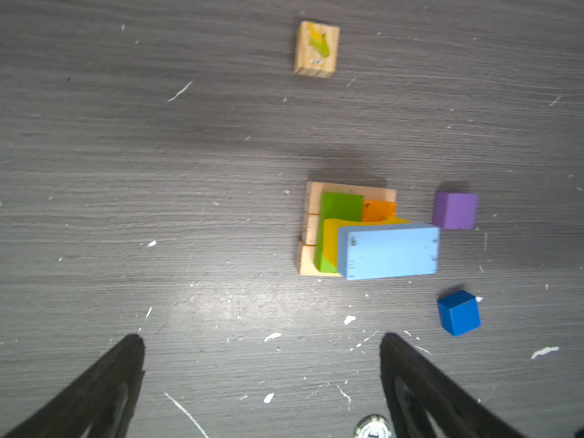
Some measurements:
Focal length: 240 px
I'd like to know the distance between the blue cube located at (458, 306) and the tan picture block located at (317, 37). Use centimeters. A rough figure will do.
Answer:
26 centimeters.
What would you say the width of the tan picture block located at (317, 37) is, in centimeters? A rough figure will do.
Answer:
3 centimeters.
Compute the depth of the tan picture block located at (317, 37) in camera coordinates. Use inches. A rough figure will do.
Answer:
7 inches.
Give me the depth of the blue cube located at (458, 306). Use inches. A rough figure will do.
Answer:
9 inches.
